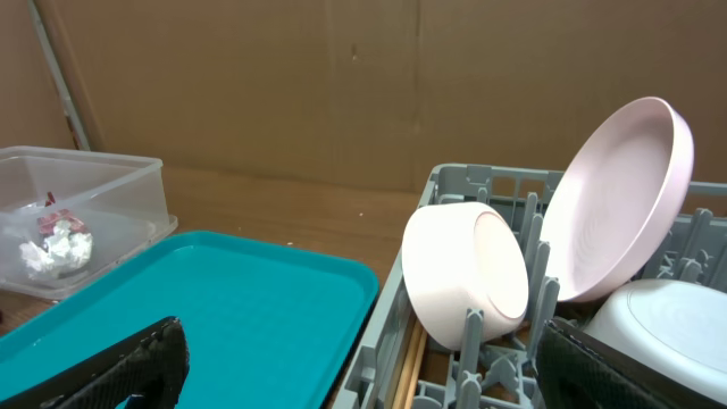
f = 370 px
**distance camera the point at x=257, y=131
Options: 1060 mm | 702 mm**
702 mm

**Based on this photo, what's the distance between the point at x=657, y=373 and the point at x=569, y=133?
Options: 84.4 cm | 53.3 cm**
53.3 cm

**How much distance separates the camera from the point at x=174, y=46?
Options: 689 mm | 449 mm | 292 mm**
689 mm

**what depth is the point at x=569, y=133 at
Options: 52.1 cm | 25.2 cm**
52.1 cm

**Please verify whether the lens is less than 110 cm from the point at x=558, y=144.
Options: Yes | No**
Yes

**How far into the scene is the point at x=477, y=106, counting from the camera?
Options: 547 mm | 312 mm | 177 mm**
547 mm

